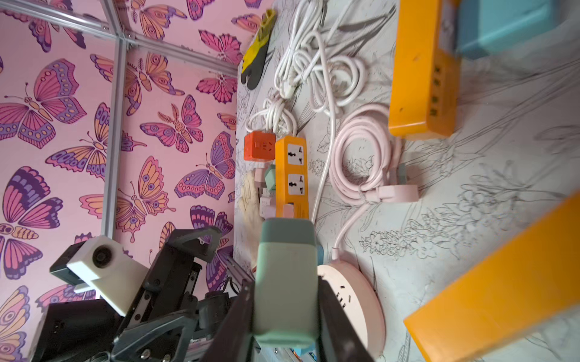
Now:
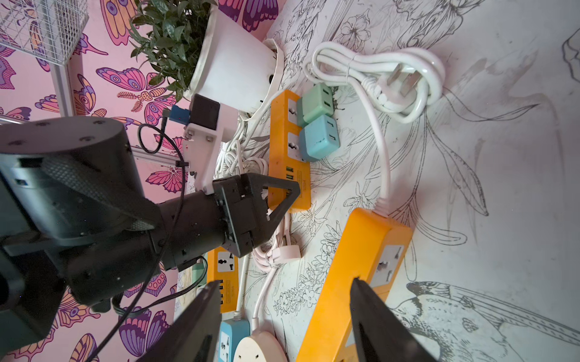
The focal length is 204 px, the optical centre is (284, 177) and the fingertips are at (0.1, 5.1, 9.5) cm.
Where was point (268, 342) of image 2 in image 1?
[353, 275]
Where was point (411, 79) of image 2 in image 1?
out of view
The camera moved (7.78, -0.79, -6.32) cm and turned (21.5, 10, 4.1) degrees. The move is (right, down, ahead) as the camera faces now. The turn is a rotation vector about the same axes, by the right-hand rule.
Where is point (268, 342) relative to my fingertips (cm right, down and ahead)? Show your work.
In image 1: (353, 275)
Lens distortion: small
Without the rotation = (353, 275) rotated by (-21.5, -10, -4.1) degrees = (341, 381)
Parallax in x = 341 - 268 = 73 px
Pixels from centre = 341 - 284 = 57 px
Depth = (focal length * move right - pixels from centre * move ahead) / parallax = (204 * 7.78 - 57 * (-6.32)) / 73 = (1587.12 - (-360.24)) / 73 = 1947.36 / 73 = 26.7 cm
Right of the camera ~ -2.1 cm
Down from the camera ~ 20.2 cm
From the fingertips = (right, down, depth) - fingertips = (-2.1, 20.2, 26.7) - (0.1, 5.1, 9.5) = (-2.2, 15.1, 17.2) cm
Between the fingers? no
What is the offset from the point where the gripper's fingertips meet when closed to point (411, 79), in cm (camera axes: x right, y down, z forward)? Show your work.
In image 1: out of view, so can't triangulate
Depth by eye ~ 16.5 cm
Right of the camera ~ 10.3 cm
Down from the camera ~ -7.4 cm
From the fingertips = (right, down, depth) - fingertips = (10.3, -7.4, 16.5) - (0.1, 5.1, 9.5) = (10.2, -12.5, 7.0) cm
Between the fingers? no
